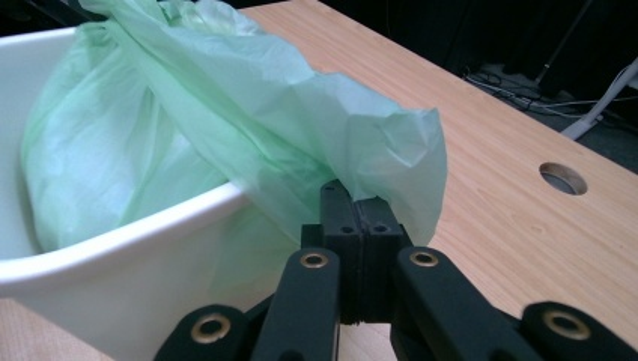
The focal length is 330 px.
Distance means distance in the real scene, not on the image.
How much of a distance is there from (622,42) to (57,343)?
2.188 meters

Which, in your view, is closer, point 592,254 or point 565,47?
point 592,254

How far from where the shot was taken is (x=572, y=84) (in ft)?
5.703

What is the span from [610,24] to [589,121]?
1.484 ft

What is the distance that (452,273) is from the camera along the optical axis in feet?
0.213

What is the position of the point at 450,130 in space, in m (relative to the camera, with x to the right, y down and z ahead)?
(0.160, -0.061, 0.395)

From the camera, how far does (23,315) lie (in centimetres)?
20.7

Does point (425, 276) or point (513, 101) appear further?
point (513, 101)

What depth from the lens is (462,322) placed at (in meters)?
0.052

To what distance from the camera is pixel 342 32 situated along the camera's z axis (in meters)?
0.554

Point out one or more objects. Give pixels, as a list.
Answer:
- bin wall (128, 277)
- liner (301, 128)

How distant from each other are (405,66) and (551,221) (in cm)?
29.5

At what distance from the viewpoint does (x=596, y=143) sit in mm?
1553

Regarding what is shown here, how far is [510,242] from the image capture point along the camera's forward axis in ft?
0.948

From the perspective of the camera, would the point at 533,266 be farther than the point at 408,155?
Yes

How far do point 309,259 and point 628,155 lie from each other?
2042 mm

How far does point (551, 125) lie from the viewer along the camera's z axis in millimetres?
1608

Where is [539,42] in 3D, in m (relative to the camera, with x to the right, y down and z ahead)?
(1.239, -0.771, 1.819)
